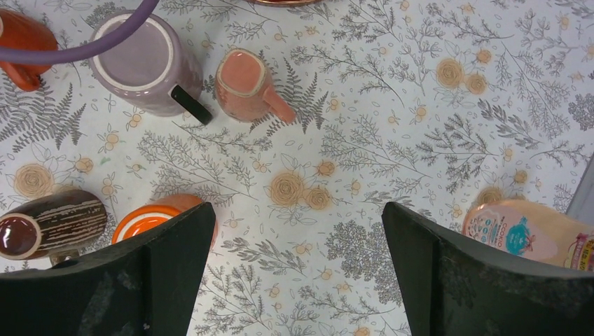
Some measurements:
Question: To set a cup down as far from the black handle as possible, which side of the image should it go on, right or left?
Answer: right

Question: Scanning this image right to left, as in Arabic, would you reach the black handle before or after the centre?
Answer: after

